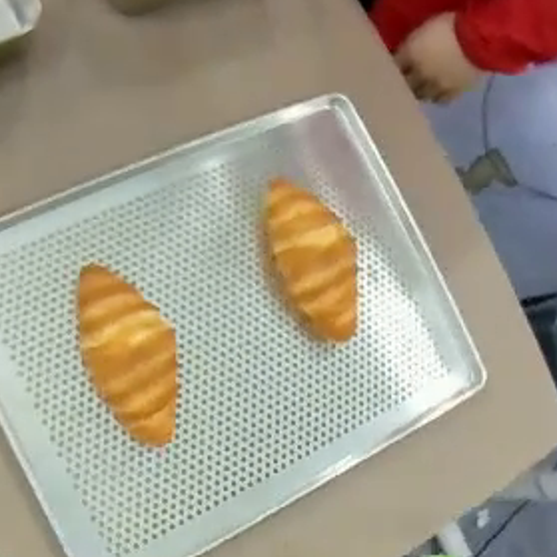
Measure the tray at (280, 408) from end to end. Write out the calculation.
Real size ≈ 30.8 cm
Endpoints: (132, 169), (295, 500)
Size in the image = √((295 - 132)² + (500 - 169)²) = 369 px
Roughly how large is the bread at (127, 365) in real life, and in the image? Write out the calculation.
Real size ≈ 11.2 cm
Endpoints: (127, 284), (127, 432)
Size in the image = 432 - 284 = 148 px
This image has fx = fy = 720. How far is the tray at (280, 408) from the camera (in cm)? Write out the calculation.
Distance from the camera = focal length × real size / size in the image = 720 × 30.8 / 369 = 60.1 cm
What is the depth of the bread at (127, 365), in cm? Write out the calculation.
Distance from the camera = focal length × real size / size in the image = 720 × 11.2 / 148 = 54.5 cm
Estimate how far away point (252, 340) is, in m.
0.598
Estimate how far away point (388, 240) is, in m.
0.643
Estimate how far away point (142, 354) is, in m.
0.527
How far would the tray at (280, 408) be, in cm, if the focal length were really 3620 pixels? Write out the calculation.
Distance from the camera = focal length × real size / size in the image = 3620 × 30.8 / 369 = 302.2 cm
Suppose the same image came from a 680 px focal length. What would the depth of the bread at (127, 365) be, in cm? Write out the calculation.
Distance from the camera = focal length × real size / size in the image = 680 × 11.2 / 148 = 51.5 cm
